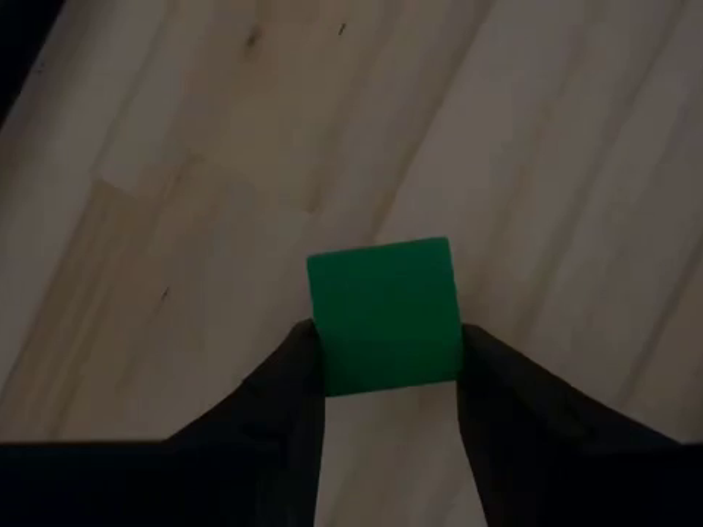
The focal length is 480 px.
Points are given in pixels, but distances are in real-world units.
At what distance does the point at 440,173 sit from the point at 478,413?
3.30 inches

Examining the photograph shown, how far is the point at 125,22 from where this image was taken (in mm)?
156

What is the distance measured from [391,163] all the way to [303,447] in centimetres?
10.0

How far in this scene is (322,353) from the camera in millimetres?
95

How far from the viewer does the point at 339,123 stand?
15.2 cm

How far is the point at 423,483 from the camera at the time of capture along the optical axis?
0.145 metres

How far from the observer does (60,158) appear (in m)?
0.155

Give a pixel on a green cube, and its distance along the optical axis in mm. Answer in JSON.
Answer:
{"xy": [382, 316], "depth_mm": 100}

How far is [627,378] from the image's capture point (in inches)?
5.68

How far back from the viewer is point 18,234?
15.4 centimetres

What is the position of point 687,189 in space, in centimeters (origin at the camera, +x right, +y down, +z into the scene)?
(10.4, -2.3, 14.6)

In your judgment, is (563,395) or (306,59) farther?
(306,59)

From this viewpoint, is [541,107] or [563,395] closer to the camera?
[563,395]

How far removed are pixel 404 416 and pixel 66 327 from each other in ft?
0.368

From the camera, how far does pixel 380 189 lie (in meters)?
0.150

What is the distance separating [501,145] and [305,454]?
114mm

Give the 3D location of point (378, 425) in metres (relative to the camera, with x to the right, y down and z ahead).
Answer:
(0.008, 0.050, 0.147)
